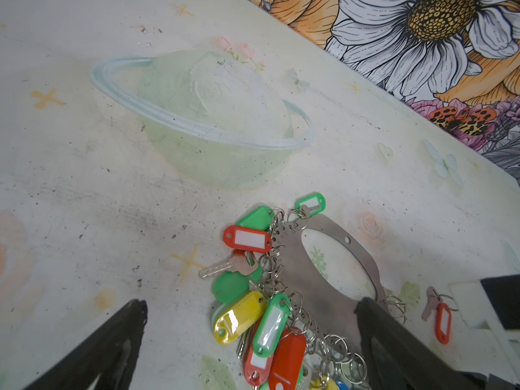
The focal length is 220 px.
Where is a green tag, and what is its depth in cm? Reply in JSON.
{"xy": [230, 286], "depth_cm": 19.6}
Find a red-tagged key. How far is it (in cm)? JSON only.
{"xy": [243, 239], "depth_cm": 21.1}
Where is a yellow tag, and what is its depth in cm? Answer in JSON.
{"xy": [239, 318], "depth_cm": 18.0}
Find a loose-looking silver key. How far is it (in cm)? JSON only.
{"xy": [241, 262], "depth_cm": 20.7}
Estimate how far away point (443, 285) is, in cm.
31.5
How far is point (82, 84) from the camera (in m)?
0.213
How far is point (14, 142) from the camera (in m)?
0.173
